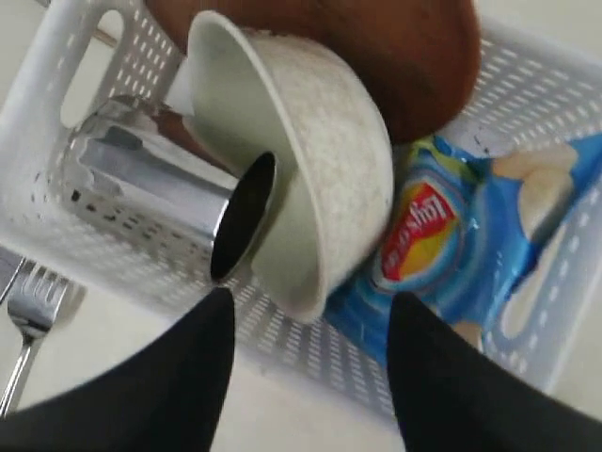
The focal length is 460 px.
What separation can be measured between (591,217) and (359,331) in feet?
0.302

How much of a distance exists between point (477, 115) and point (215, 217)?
0.132m

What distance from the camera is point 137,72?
0.710 feet

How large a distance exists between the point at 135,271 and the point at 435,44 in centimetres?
13.8

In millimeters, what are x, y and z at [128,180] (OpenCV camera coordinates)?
(-67, -11, 181)

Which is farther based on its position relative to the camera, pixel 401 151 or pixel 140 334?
pixel 140 334

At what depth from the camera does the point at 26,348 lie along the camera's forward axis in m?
0.254

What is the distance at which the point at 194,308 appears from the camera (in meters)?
0.102

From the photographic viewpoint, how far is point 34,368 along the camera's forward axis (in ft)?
0.832

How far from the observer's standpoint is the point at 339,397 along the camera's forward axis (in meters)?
0.167

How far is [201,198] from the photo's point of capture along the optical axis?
0.177 m

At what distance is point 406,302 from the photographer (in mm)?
109

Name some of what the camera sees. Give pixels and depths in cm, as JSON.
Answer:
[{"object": "packet", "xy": [451, 245], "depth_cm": 16.4}, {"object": "bowl", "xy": [320, 160], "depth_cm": 13.1}, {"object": "cup", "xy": [161, 180], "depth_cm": 18.0}]

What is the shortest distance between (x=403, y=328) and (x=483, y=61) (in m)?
0.117

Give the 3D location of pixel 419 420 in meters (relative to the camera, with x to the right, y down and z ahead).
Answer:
(0.023, 0.041, 0.089)

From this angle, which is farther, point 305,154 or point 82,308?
point 82,308

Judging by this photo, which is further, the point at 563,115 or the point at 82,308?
the point at 82,308

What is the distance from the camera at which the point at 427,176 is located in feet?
0.573
